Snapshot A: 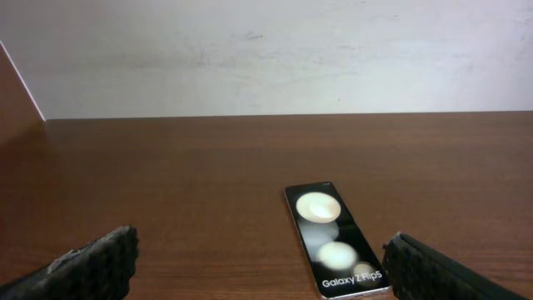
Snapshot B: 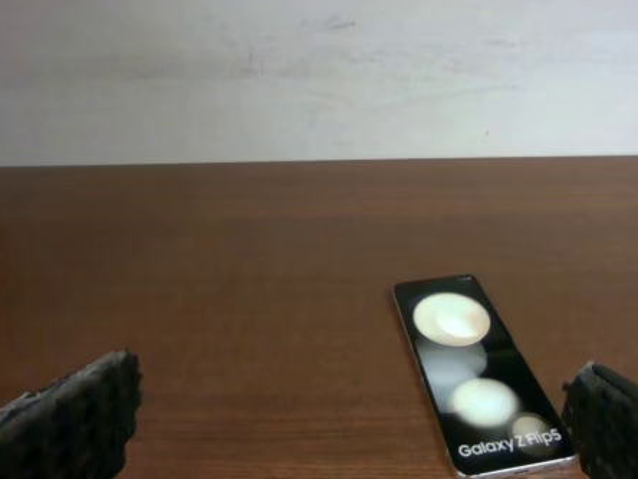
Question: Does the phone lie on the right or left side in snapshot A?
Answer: right

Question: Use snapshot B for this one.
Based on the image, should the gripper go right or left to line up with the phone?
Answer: right

